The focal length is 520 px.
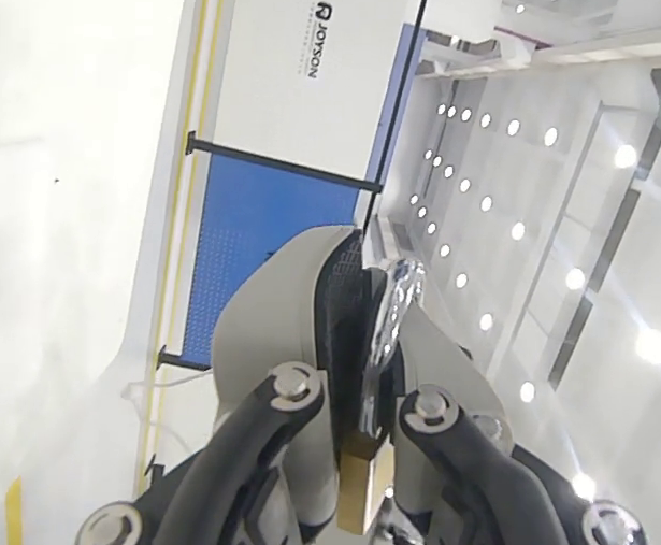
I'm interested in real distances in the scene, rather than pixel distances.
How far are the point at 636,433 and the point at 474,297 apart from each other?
4.11 m

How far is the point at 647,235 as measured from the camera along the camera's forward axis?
26.207 ft

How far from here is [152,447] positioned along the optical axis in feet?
13.36

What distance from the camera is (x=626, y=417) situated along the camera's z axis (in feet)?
25.58

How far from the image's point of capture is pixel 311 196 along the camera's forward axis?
3.18 metres

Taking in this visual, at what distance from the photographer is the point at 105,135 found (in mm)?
451

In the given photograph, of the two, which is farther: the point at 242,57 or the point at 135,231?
the point at 242,57

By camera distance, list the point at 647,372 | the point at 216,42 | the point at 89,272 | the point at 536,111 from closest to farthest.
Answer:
1. the point at 89,272
2. the point at 216,42
3. the point at 647,372
4. the point at 536,111

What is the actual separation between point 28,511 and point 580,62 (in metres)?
10.63

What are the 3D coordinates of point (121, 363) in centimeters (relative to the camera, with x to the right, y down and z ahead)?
(-113.4, 49.8, 288.2)

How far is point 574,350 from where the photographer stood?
8981mm

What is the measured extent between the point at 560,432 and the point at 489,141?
6135 mm

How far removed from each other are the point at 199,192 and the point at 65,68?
9.610 ft

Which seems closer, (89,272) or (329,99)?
(89,272)

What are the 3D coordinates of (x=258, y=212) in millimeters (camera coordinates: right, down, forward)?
(-439, -371, 3228)

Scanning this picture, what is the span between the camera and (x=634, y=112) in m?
8.33

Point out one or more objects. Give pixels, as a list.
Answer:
- brass lock [362,487]

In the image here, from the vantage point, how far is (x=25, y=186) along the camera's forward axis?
1.140ft
